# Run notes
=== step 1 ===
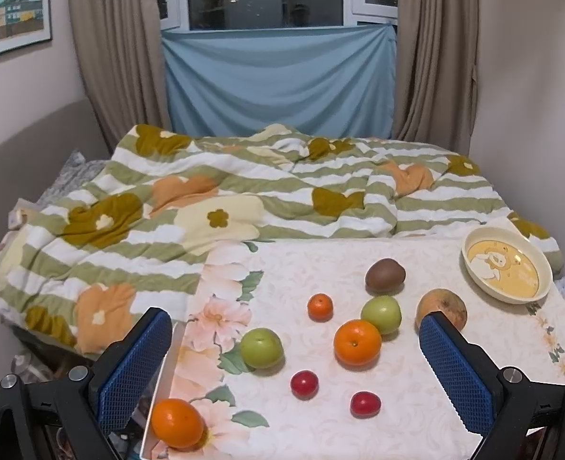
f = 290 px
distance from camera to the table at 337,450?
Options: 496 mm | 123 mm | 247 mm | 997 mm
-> 247 mm
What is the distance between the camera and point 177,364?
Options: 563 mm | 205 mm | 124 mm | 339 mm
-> 339 mm
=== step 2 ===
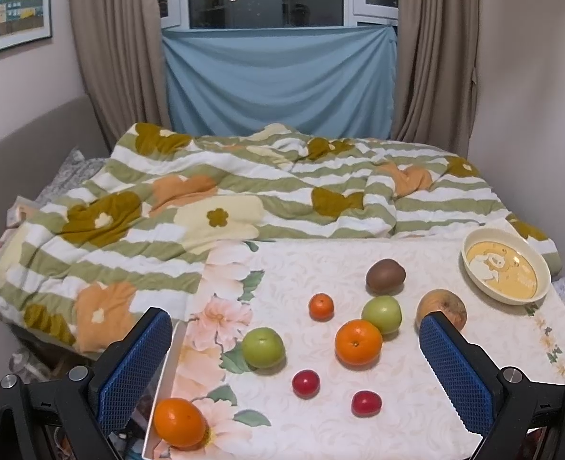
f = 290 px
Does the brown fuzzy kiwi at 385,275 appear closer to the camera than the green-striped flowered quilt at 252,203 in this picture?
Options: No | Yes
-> Yes
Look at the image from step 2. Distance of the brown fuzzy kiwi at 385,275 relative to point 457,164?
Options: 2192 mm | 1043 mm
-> 1043 mm
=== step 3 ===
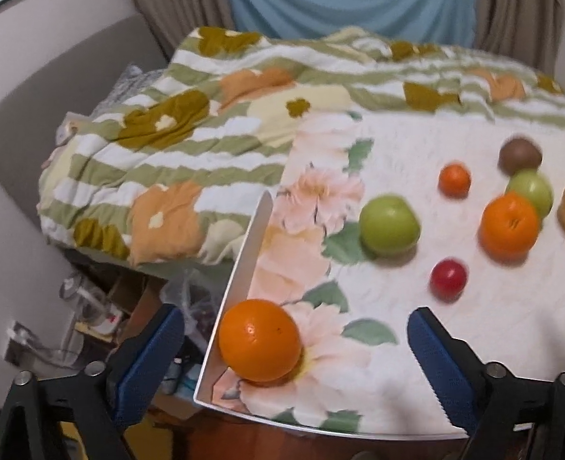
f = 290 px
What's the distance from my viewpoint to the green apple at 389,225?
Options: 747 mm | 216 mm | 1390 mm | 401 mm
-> 216 mm
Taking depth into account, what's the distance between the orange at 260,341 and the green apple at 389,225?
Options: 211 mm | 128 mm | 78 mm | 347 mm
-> 128 mm
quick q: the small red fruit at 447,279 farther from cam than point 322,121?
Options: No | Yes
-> No
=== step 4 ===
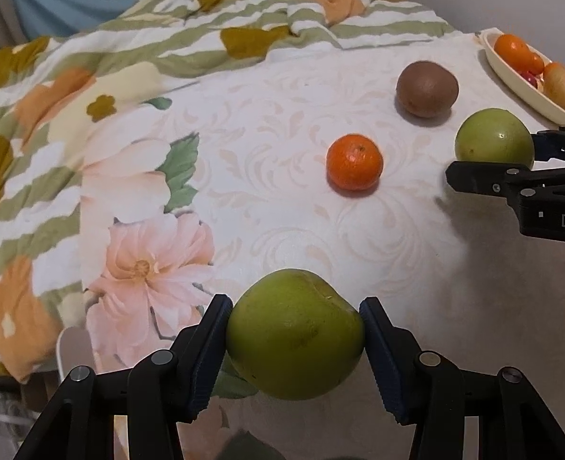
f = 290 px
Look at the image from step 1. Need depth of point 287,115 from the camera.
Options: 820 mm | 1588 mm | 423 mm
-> 1588 mm
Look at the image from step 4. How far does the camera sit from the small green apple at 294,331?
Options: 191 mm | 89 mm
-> 89 mm
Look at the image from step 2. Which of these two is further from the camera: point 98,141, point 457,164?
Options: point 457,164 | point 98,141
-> point 98,141
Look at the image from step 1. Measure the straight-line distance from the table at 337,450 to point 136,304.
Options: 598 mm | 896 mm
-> 598 mm
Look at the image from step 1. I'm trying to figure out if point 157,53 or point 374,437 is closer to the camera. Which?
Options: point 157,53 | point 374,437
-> point 374,437
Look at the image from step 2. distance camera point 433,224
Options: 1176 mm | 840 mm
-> 840 mm
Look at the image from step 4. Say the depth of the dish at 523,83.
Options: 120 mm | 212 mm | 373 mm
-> 212 mm
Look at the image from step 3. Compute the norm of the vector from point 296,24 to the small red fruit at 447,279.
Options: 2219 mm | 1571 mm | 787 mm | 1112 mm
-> 1571 mm
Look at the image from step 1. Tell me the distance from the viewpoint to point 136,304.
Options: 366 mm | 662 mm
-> 662 mm
